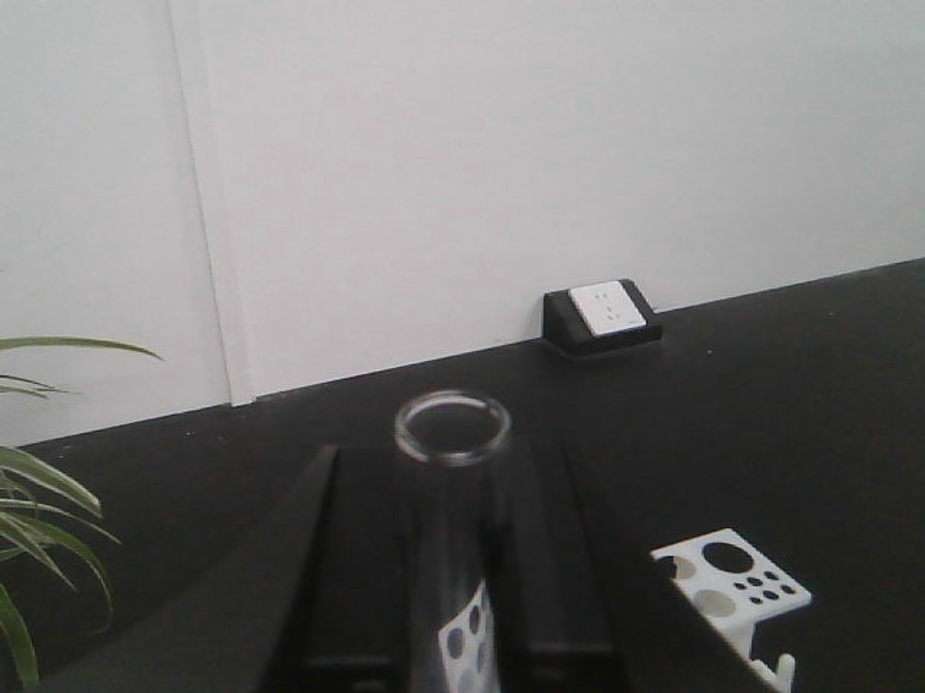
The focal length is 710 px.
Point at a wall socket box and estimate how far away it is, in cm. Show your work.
Pixel: (604, 316)
Edges: (542, 329), (649, 307)
Size in the image = sqrt((649 - 542)^2 + (329 - 307)^2) = 109 px
Physical size ≈ 15.7 cm
Depth = focal length * physical size / size in the image = 710 * 15.7 / 109 = 102.3 cm
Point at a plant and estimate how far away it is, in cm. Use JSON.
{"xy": [31, 533], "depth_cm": 38.3}
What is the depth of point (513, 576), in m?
0.08
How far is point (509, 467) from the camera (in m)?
0.10
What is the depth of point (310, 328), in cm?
90.7
